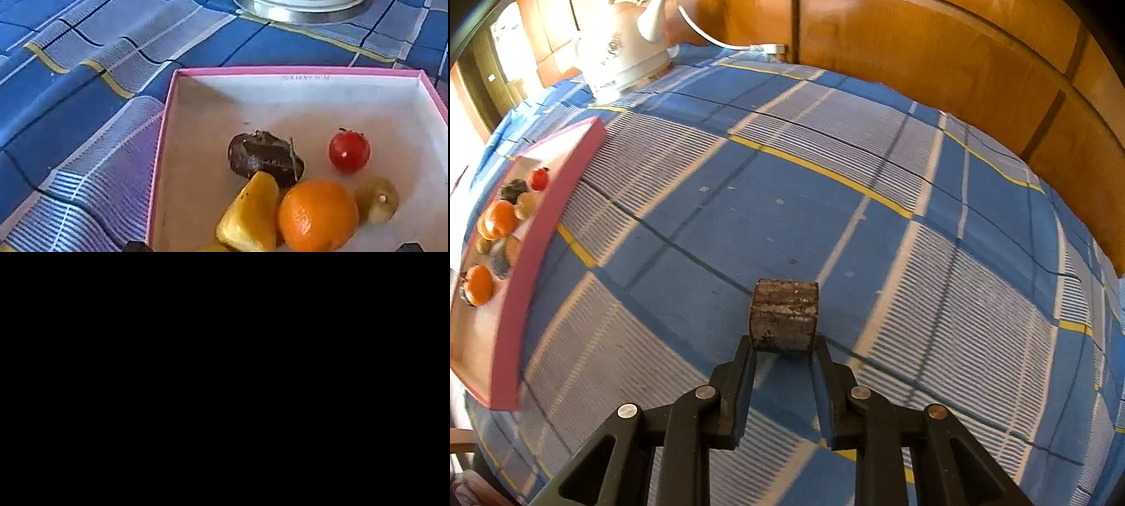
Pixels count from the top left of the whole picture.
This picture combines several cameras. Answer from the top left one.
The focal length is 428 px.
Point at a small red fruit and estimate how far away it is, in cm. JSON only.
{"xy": [348, 149], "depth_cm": 25.6}
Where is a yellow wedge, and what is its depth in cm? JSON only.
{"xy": [251, 224], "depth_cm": 19.8}
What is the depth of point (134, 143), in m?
0.263
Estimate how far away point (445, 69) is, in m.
0.366
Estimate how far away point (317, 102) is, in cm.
31.3
